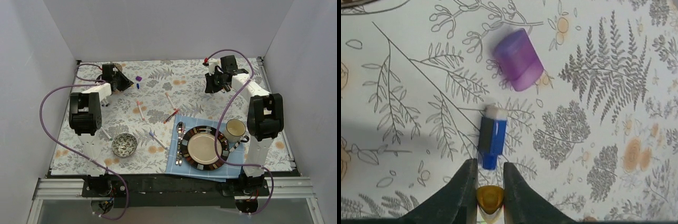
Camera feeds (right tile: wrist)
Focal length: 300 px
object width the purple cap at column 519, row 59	2.4 centimeters
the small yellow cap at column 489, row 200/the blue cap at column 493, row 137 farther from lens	The blue cap
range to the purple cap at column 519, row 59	18.2 centimeters
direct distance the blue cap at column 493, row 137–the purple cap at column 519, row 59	5.0 centimeters
